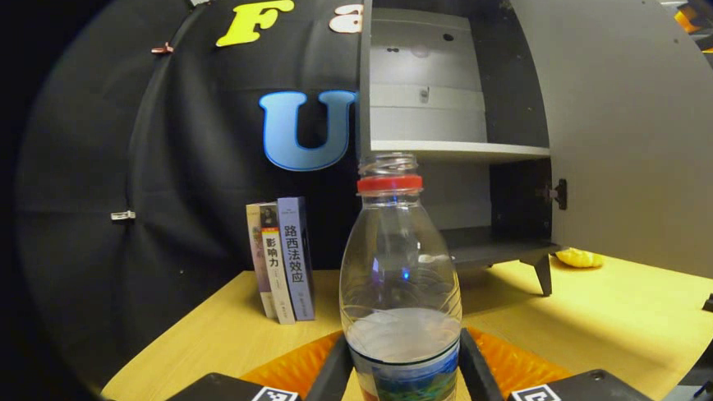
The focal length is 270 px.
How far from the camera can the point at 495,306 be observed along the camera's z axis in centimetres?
40.8

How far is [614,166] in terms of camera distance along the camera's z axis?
233 mm

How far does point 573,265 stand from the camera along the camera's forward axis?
19.13 inches

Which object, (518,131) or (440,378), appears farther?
(518,131)

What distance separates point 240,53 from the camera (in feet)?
2.463

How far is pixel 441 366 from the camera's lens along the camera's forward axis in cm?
9.6

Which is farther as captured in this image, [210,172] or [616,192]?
[210,172]

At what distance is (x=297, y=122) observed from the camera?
774mm

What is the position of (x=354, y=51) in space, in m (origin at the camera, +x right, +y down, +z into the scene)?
(-0.033, -0.612, 0.814)

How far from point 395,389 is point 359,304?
5.6 centimetres

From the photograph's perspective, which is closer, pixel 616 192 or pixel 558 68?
pixel 616 192

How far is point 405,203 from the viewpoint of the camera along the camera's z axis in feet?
0.368

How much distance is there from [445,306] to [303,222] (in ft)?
1.387

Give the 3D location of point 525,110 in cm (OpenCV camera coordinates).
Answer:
(35.5, -23.1, 45.4)

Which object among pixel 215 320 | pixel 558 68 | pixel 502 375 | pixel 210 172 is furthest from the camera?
pixel 210 172

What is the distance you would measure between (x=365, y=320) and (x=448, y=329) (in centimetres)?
3.8

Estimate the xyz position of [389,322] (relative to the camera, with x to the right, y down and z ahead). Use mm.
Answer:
(12, 58, 99)

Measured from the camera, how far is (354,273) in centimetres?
11.1

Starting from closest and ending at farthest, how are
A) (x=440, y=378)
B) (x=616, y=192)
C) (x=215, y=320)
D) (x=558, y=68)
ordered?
1. (x=440, y=378)
2. (x=616, y=192)
3. (x=558, y=68)
4. (x=215, y=320)

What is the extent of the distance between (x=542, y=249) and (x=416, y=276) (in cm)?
38.8

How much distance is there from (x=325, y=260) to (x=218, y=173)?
0.461 meters

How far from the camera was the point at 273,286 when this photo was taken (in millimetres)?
433

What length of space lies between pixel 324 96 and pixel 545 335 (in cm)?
88.7
